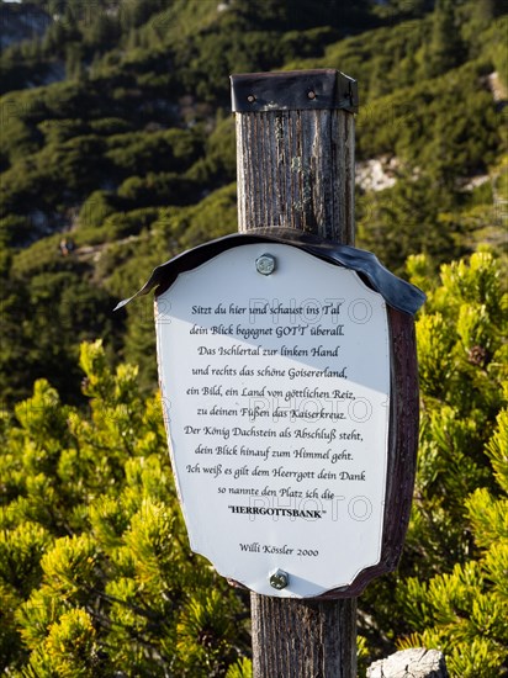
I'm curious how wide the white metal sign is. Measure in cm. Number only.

18.8

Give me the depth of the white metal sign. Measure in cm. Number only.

97.1

